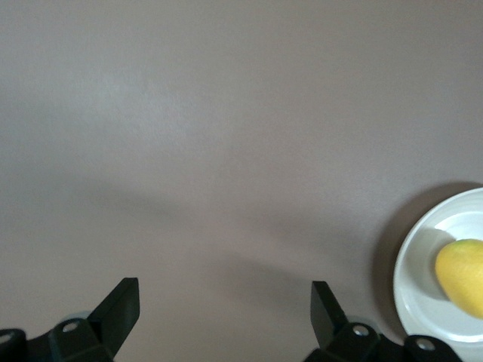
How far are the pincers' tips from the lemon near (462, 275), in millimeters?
About 236 millimeters
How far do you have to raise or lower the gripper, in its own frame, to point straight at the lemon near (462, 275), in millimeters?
31 millimeters down
